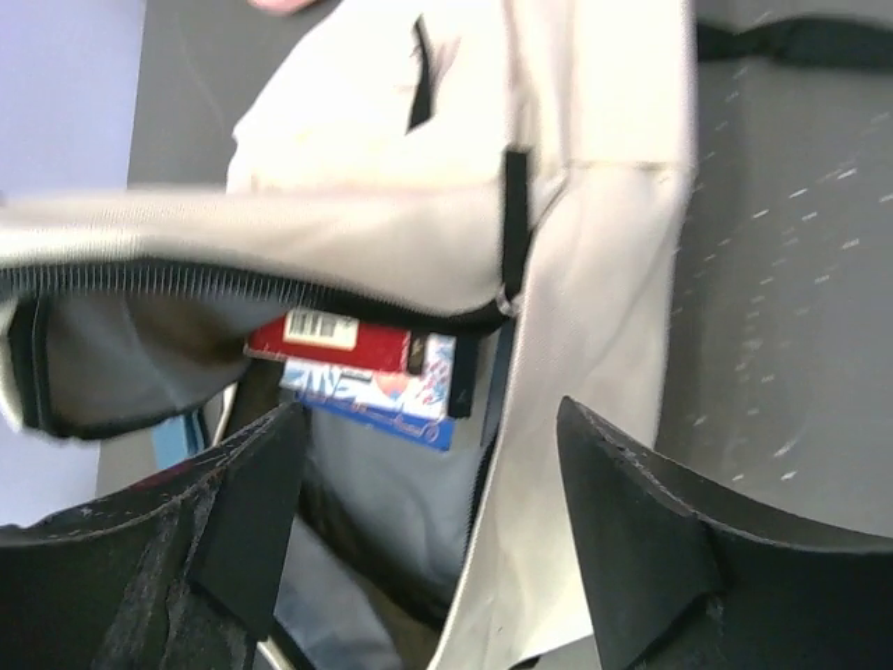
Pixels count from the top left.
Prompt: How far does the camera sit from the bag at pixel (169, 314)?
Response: Close to 26.7 centimeters.

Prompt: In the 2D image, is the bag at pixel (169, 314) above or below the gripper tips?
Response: In the 2D image, the bag at pixel (169, 314) is above the gripper tips.

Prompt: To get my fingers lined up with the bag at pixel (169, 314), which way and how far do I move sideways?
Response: Maybe 13.2 centimeters left.

